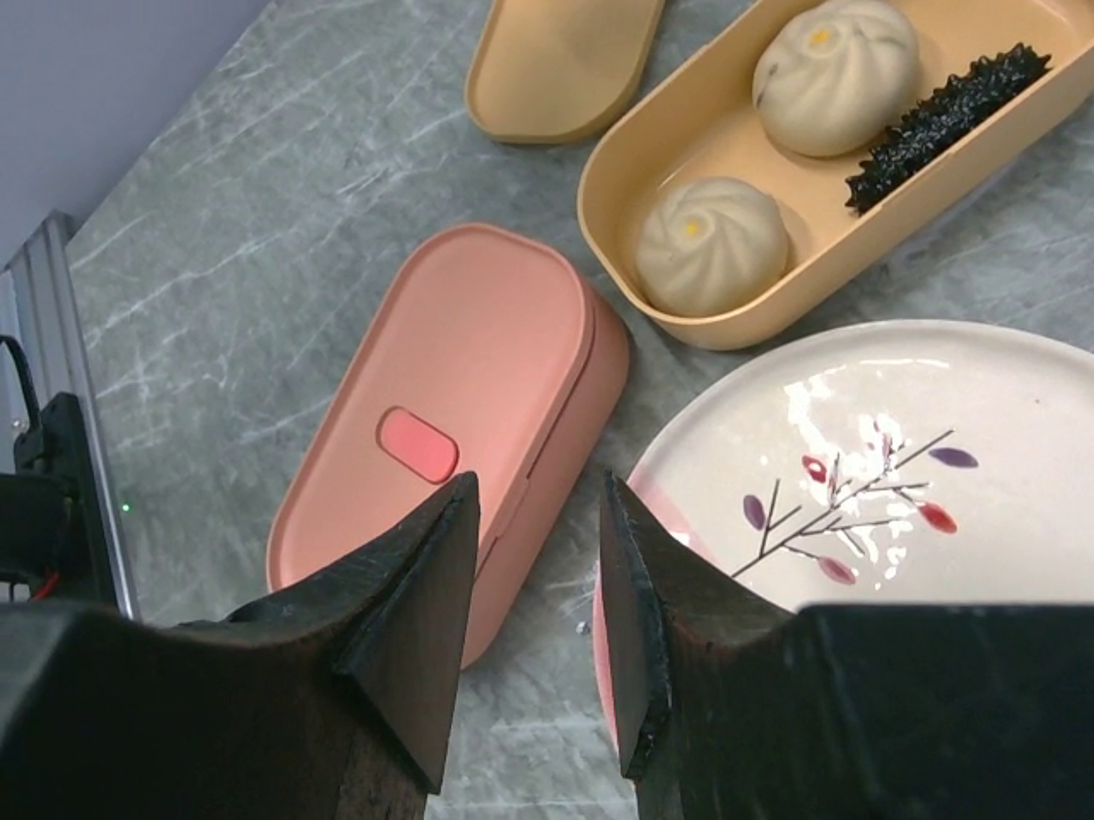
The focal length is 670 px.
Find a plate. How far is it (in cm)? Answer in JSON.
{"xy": [958, 564], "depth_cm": 21.3}
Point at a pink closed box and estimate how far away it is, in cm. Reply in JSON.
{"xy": [462, 427], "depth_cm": 26.5}
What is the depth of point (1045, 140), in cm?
23.6
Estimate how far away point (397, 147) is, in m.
0.397
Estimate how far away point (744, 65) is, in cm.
26.9
